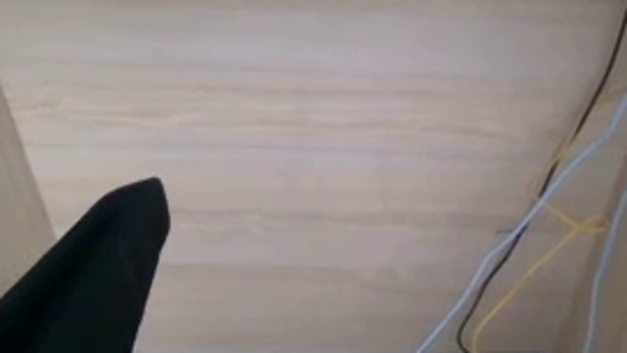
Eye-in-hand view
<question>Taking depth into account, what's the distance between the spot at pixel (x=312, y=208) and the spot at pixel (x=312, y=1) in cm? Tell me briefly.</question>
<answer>Looks like 30.0 cm.</answer>
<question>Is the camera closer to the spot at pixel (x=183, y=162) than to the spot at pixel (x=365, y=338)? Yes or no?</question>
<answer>yes</answer>
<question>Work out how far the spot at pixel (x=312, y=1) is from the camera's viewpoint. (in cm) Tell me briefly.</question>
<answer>Maybe 81.5 cm.</answer>
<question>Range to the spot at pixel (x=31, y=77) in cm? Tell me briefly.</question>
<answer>Depth: 88.8 cm.</answer>
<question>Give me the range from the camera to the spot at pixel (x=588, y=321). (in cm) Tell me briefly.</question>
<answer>Somewhere near 104.1 cm.</answer>
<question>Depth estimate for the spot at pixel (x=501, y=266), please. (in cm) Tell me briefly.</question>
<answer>Approximately 106.1 cm.</answer>
